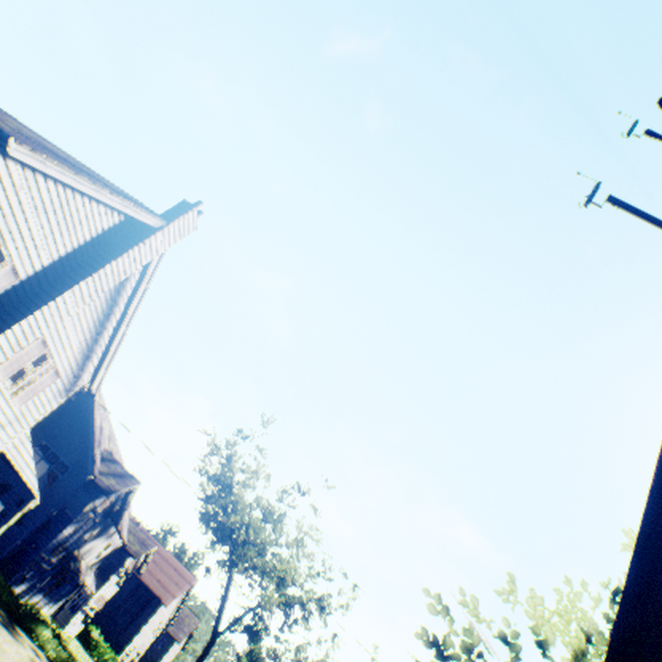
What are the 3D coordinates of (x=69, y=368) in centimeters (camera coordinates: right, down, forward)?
(-912, 123, 1691)

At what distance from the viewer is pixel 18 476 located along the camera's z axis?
2053 cm

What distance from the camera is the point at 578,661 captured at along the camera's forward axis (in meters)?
4.86

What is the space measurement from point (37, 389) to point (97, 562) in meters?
30.4

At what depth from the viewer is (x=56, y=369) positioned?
16334mm

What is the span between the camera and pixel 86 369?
58.6 ft

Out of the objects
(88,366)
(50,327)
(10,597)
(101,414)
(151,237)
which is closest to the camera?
(50,327)

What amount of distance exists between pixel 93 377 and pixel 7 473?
260 inches

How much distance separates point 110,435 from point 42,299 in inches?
1108

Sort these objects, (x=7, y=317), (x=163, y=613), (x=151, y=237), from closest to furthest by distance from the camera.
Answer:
1. (x=7, y=317)
2. (x=151, y=237)
3. (x=163, y=613)

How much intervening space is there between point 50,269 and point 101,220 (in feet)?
6.58

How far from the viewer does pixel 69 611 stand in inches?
1554

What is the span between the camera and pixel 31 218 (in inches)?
473

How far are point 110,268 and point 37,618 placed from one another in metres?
22.7

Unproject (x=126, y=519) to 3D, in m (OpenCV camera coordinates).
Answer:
(-18.02, 16.15, 44.10)

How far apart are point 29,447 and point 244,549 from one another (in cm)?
2683

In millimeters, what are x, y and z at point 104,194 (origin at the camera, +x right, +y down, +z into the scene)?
(-6259, -3760, 13121)

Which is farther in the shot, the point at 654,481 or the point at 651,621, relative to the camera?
the point at 654,481

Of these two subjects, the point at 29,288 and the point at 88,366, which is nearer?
the point at 29,288

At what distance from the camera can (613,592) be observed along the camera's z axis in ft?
16.7

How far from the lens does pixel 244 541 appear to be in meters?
39.9

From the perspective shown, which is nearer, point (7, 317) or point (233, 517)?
point (7, 317)

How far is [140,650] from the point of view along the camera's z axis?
56.2 metres
